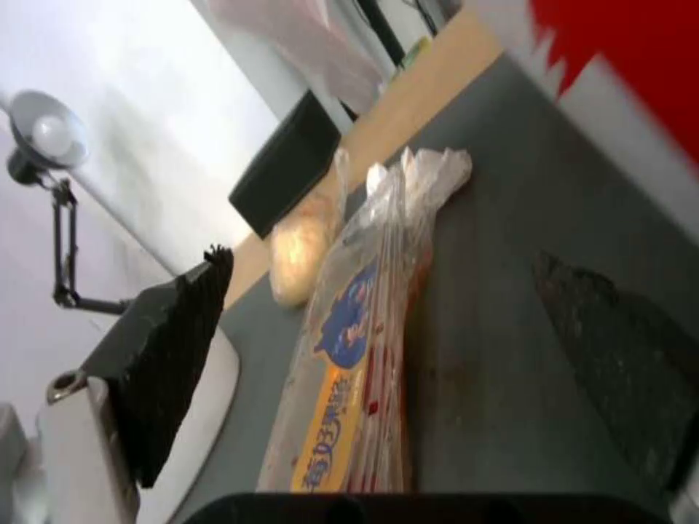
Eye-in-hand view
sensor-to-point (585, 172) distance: 19 cm
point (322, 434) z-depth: 18 cm
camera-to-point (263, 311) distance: 48 cm
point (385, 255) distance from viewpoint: 23 cm
